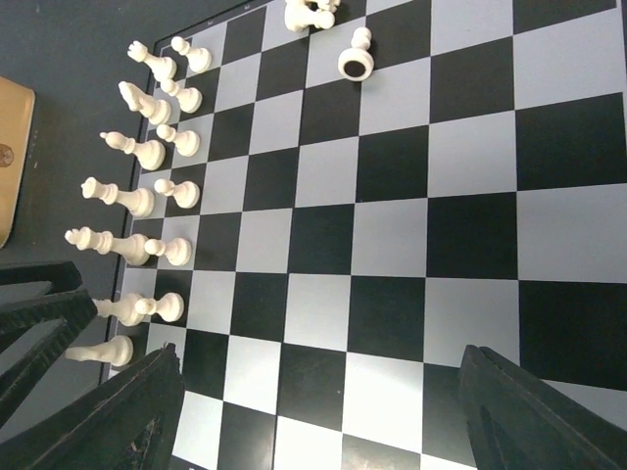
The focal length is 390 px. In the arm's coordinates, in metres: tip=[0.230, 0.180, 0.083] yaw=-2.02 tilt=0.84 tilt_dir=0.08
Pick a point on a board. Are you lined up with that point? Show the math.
Board: pixel (397, 219)
Where the gripper would land, going straight down: (397, 356)
Gap right in the image ≈ 0.003 m
Gap up in the image ≈ 0.053 m
Image right, in the arm's axes = (cos(yaw), sin(yaw)) = (cos(-2.02), sin(-2.02)) = (-0.434, -0.901)
Image up, in the arm's axes = (-sin(yaw), cos(yaw)) = (0.901, -0.434)
Move = gap right × image right + gap up × image up = 0.003 × (-0.434, -0.901) + 0.053 × (0.901, -0.434) = (0.046, -0.026) m
New position = tip + move = (0.230, 0.180) + (0.046, -0.026) = (0.276, 0.154) m
Distance to move = √(0.046² + (-0.026)²) = 0.053 m
Lined up (within 0.02 m)? 0.053 ≥ 0.02, so no
